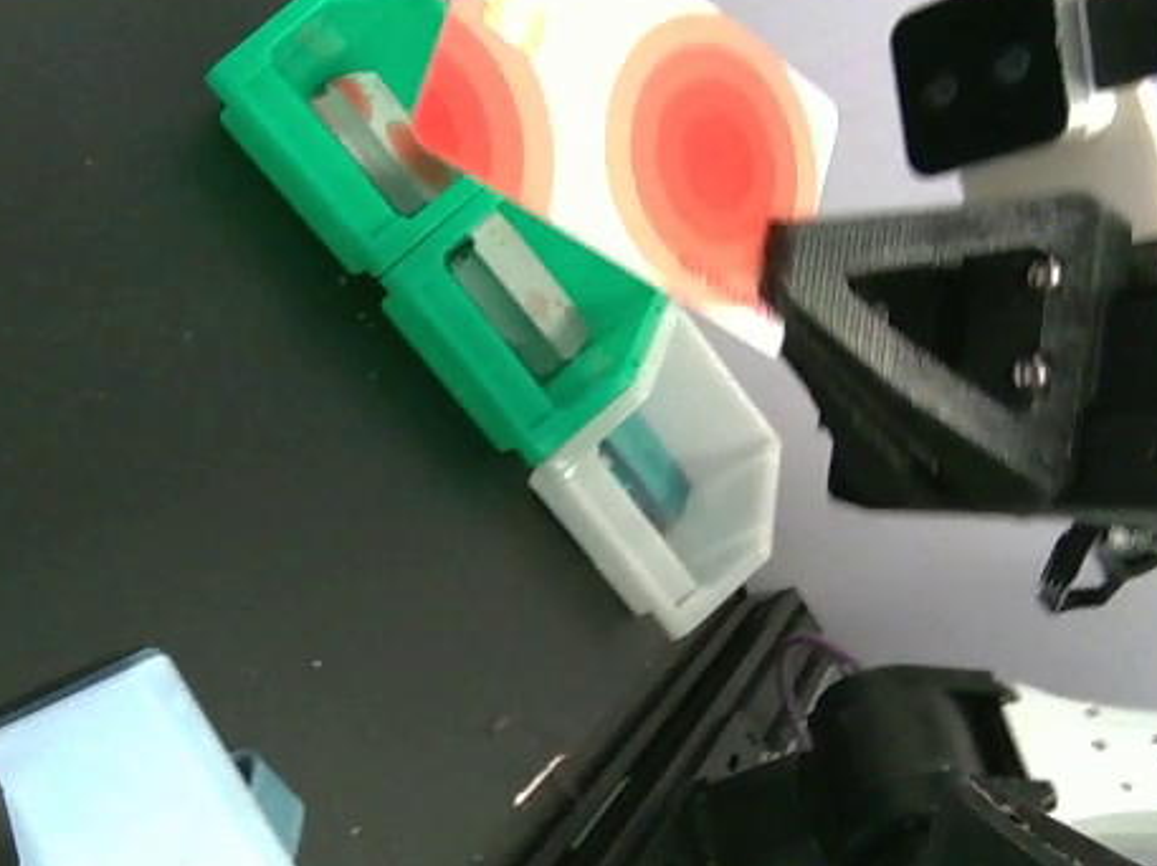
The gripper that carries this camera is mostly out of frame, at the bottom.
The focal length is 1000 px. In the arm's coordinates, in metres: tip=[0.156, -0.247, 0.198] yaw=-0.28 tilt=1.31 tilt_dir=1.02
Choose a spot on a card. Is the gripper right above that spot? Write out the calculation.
Card: pixel (596, 89)
Spot straight below the gripper: below the image
Error right in the image ≈ 0.002 m
Error up in the image ≈ 0.121 m
Image right, in the arm's axes = (cos(yaw), sin(yaw)) = (cos(-0.28), sin(-0.28)) = (0.961, -0.276)
Image up, in the arm's axes = (-sin(yaw), cos(yaw)) = (0.276, 0.961)
Move = error right * image right + error up * image up = 0.002 * (0.961, -0.276) + 0.121 * (0.276, 0.961) = (0.035, 0.116) m
Target = tip + move = (0.156, -0.247) + (0.035, 0.116) = (0.191, -0.131) m
Length of the move = sqrt(0.035^2 + 0.116^2) = 0.121 m
Lined up (within 0.02 m)? 0.121 >= 0.02, so no
